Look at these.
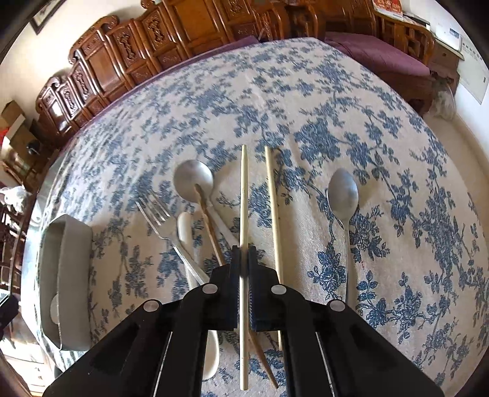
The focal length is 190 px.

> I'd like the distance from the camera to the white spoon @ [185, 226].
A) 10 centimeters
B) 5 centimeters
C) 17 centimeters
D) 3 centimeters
C) 17 centimeters
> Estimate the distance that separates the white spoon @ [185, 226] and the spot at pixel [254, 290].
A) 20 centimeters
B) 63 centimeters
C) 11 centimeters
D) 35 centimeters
C) 11 centimeters
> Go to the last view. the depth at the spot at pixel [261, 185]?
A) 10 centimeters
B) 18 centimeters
B) 18 centimeters
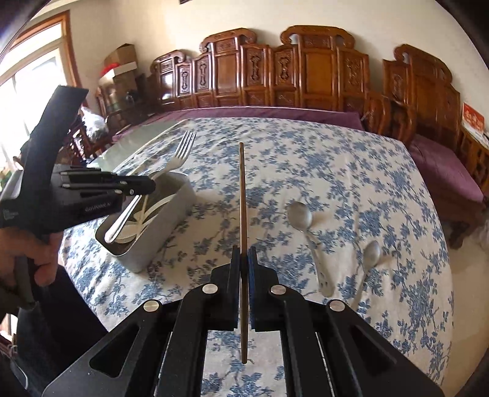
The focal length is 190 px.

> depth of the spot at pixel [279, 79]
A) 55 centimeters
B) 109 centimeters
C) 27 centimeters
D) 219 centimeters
B) 109 centimeters
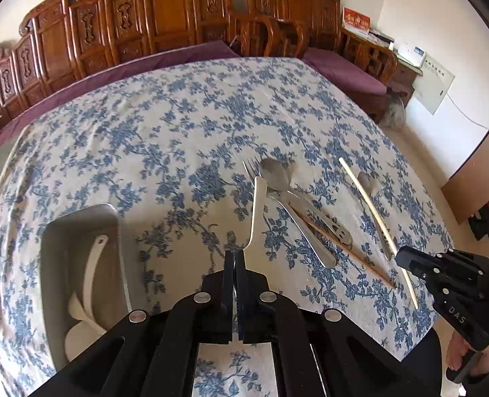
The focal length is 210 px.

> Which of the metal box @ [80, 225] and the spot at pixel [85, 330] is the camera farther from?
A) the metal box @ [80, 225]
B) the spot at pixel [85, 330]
A) the metal box @ [80, 225]
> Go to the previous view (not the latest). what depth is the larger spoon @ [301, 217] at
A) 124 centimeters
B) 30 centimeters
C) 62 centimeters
B) 30 centimeters
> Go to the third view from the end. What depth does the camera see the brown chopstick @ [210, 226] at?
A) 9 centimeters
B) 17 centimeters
B) 17 centimeters
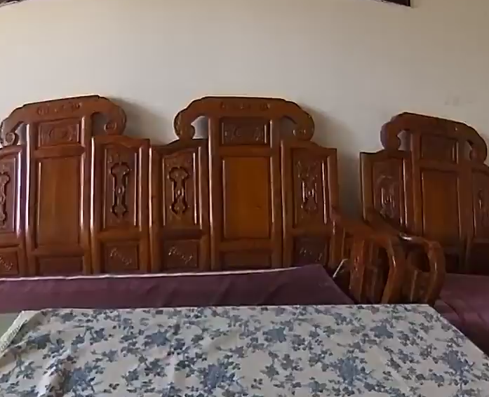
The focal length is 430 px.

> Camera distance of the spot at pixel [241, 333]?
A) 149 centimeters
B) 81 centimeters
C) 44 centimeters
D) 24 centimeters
B) 81 centimeters
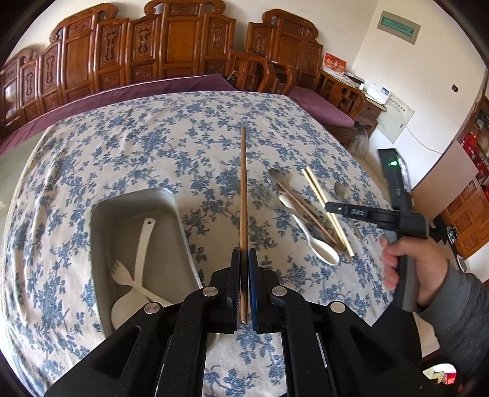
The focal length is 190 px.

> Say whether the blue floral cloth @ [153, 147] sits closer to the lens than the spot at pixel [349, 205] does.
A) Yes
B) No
B) No
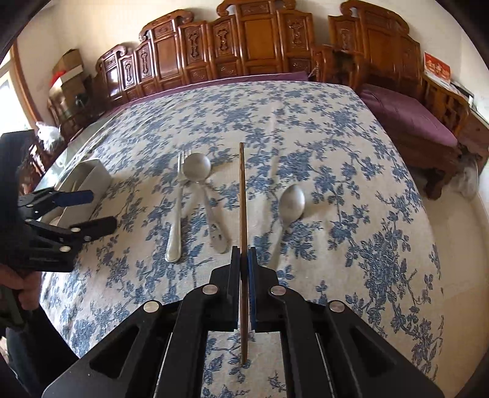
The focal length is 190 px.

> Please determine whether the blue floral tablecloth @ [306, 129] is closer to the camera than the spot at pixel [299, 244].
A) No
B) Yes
A) No
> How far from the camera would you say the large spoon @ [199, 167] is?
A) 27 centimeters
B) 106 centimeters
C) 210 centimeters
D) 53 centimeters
A) 27 centimeters
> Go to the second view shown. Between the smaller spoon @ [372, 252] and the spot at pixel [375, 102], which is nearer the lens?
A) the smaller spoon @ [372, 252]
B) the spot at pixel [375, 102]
A) the smaller spoon @ [372, 252]
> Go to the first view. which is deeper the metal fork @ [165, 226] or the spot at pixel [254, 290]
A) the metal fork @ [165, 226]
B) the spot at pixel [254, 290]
A) the metal fork @ [165, 226]
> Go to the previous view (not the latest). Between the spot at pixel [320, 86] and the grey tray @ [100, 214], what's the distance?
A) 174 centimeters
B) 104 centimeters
A) 174 centimeters
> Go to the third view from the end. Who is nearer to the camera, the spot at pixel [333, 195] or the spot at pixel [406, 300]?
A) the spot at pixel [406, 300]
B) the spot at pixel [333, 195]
A) the spot at pixel [406, 300]
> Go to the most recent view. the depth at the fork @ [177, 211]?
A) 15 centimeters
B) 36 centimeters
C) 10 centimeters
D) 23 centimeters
D) 23 centimeters
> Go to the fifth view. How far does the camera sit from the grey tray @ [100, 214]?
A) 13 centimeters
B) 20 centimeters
B) 20 centimeters
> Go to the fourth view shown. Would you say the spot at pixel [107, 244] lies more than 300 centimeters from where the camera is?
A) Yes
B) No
B) No
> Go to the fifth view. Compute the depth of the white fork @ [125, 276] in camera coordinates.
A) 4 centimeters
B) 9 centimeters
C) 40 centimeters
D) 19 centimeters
D) 19 centimeters
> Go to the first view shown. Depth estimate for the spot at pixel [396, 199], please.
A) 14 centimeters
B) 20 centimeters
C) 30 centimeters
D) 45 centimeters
A) 14 centimeters
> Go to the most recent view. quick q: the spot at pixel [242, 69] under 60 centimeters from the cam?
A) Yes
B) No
B) No
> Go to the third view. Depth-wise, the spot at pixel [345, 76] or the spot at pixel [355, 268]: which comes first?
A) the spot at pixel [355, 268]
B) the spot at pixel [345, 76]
A) the spot at pixel [355, 268]
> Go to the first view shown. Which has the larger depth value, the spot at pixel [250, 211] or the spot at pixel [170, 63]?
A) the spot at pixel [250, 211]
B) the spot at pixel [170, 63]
B) the spot at pixel [170, 63]
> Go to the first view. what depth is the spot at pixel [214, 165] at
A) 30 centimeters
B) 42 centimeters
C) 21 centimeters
C) 21 centimeters
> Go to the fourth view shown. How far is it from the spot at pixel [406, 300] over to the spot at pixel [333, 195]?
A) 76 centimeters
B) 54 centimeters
B) 54 centimeters
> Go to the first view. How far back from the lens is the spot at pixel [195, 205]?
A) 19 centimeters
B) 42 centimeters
A) 19 centimeters
